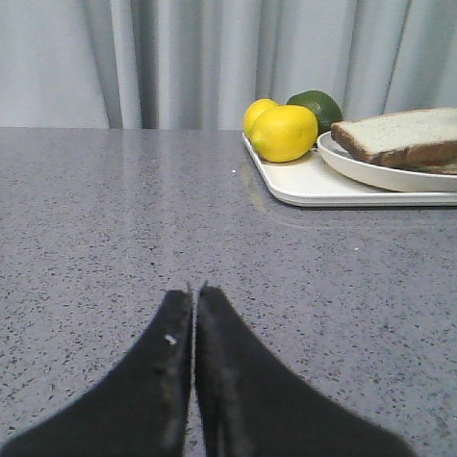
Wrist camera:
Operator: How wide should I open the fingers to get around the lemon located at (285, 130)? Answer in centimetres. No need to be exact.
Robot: 7 centimetres
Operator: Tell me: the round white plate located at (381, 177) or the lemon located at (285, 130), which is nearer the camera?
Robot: The round white plate is closest.
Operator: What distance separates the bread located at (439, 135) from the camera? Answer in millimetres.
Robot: 453 millimetres, roughly.
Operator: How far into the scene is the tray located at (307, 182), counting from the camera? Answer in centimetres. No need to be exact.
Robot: It's roughly 48 centimetres from the lens.
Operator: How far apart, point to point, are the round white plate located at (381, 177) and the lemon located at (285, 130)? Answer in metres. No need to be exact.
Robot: It comes to 0.12 metres.
